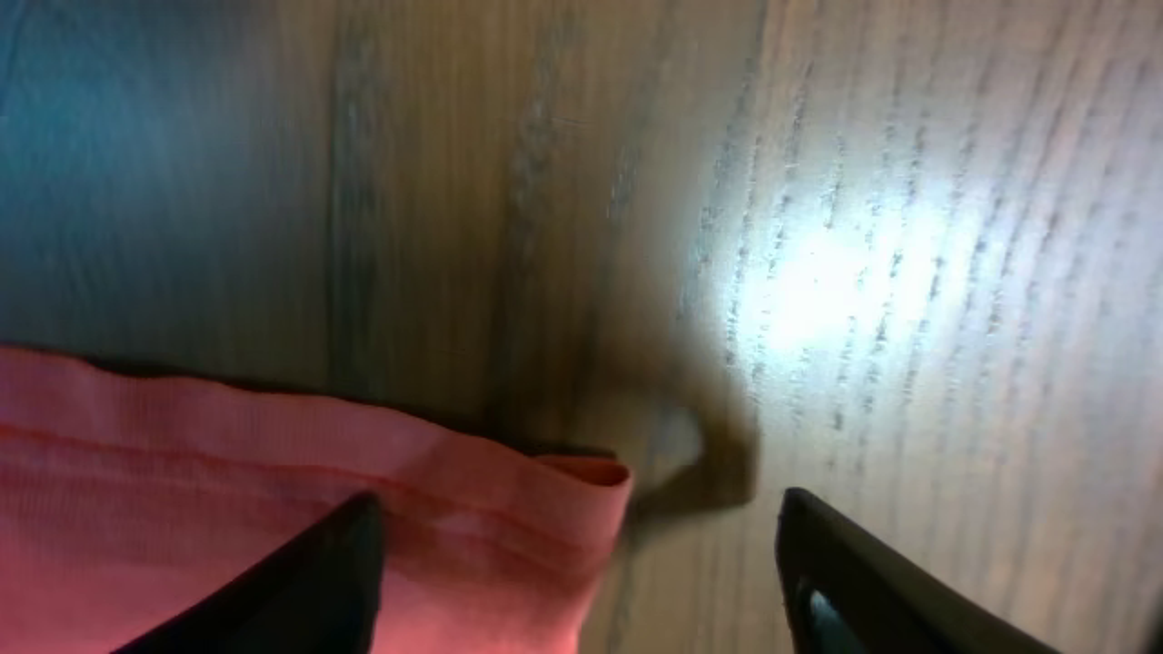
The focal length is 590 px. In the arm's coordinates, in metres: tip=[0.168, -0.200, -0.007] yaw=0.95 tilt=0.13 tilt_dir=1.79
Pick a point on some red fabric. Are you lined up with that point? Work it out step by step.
Red fabric: at (168, 473)
Spot straight below the gripper: (574, 540)
Error right in the image ≈ -0.062 m
Error up in the image ≈ 0.013 m
Image right, in the arm's axes = (cos(yaw), sin(yaw)) = (cos(0.95), sin(0.95)) = (0.582, 0.813)
Image up, in the arm's axes = (-sin(yaw), cos(yaw)) = (-0.813, 0.582)
Move = error right × image right + error up × image up = -0.062 × (0.582, 0.813) + 0.013 × (-0.813, 0.582) = (-0.047, -0.043) m
New position = tip + move = (0.168, -0.200) + (-0.047, -0.043) = (0.121, -0.243) m
Distance to move = √((-0.047)² + (-0.043)²) = 0.064 m
Lined up (within 0.02 m)? 0.064 ≥ 0.02, so no
